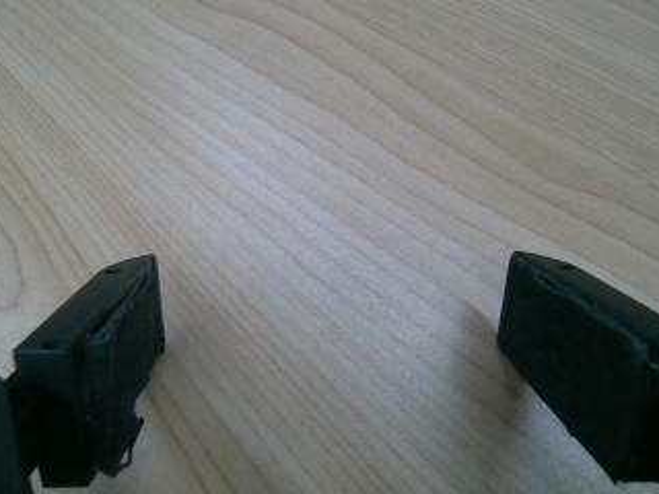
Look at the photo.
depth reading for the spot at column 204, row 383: 0.096 meters
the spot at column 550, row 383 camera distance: 0.079 meters
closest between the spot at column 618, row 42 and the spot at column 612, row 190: The spot at column 612, row 190
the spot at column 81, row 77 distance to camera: 0.139 meters
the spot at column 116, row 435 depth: 0.063 meters
